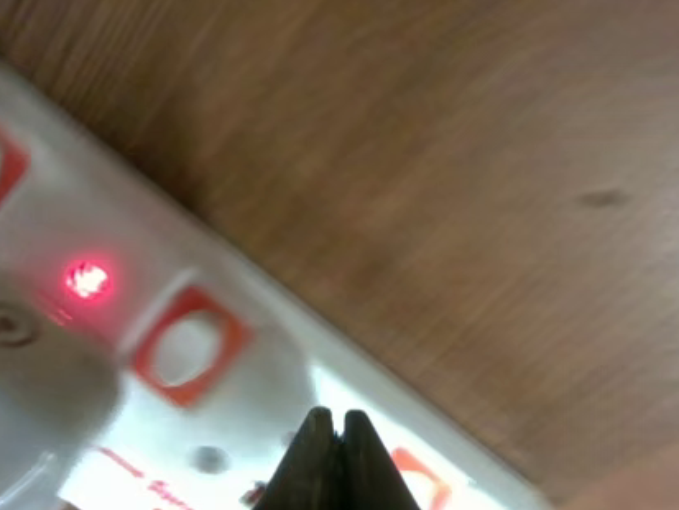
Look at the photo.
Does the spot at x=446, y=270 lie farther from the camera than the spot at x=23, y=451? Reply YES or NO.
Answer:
YES
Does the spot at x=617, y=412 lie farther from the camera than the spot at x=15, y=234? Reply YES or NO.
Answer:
YES
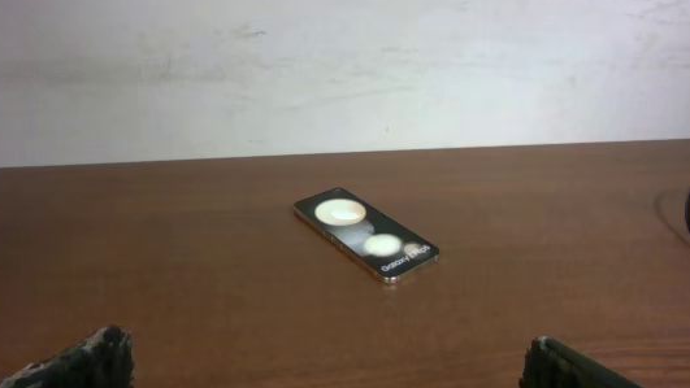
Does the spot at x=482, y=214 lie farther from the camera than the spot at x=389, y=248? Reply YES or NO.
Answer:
YES
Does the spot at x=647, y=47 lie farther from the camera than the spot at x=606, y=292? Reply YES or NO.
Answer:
YES
